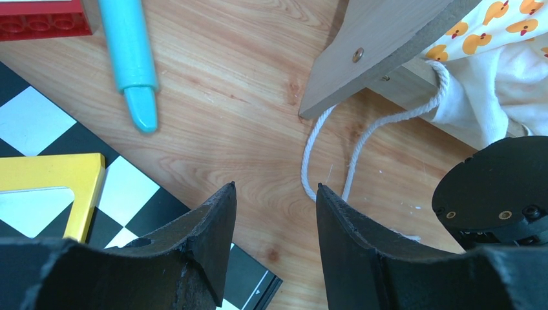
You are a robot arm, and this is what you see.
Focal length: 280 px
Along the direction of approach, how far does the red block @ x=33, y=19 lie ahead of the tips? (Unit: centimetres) Approx. 12.6 cm.
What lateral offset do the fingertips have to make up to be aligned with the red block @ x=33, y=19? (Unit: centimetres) 18.0 cm left.
